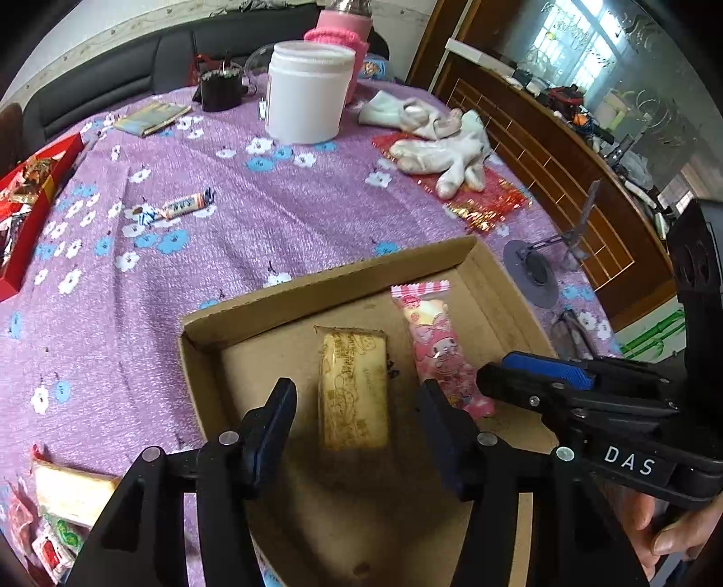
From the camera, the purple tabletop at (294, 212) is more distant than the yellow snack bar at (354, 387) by 6 centimetres.
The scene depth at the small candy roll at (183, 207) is 18 centimetres.
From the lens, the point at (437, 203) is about 25 centimetres away.
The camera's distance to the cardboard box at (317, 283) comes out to 14 centimetres.
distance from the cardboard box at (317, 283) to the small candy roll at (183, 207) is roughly 14 centimetres
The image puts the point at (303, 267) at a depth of 18 centimetres.
